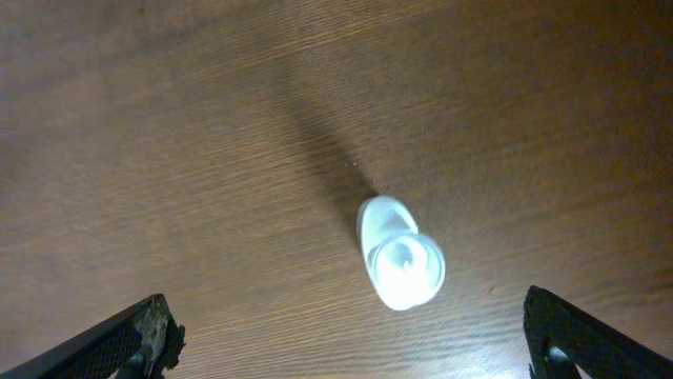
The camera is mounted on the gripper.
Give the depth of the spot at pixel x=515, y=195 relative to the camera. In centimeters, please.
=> Looks like 27.6 cm.
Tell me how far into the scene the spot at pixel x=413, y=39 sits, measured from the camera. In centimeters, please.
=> Approximately 28.4 cm.
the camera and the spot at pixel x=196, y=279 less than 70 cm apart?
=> Yes.
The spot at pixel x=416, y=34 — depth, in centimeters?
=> 28.4 cm or so.
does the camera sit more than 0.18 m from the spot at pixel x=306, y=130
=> Yes.
